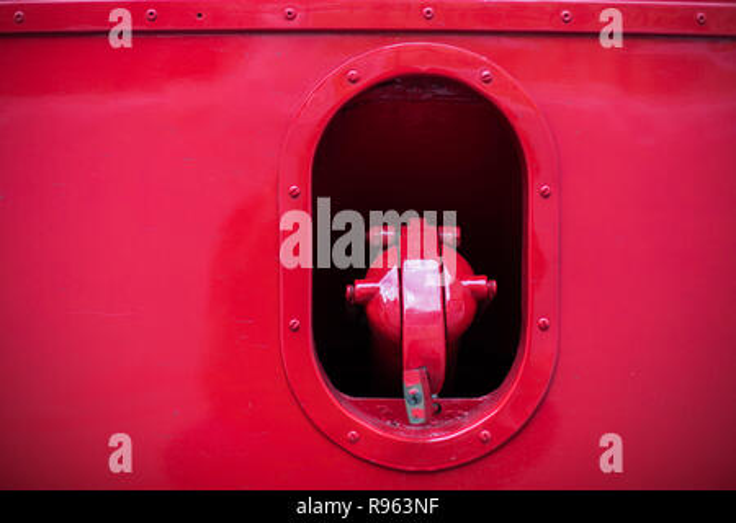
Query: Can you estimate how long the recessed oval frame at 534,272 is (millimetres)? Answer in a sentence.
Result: The overall length of the recessed oval frame at 534,272 works out to 288 millimetres.
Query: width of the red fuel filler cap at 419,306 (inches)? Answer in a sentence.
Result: The red fuel filler cap at 419,306 measures 3.9 inches across.
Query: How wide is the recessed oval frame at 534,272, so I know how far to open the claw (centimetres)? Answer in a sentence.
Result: The recessed oval frame at 534,272 has a width of 18.6 centimetres.
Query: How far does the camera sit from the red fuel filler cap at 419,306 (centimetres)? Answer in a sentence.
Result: The estimated depth of the red fuel filler cap at 419,306 from the camera is 57.2 centimetres.
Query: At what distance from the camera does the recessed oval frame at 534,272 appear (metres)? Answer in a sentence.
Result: Measured from the camera, the recessed oval frame at 534,272 is 0.573 metres away.
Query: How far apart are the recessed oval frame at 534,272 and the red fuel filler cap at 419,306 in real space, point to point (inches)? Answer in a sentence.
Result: The Euclidean distance from the recessed oval frame at 534,272 to the red fuel filler cap at 419,306 measures 3.2 inches.
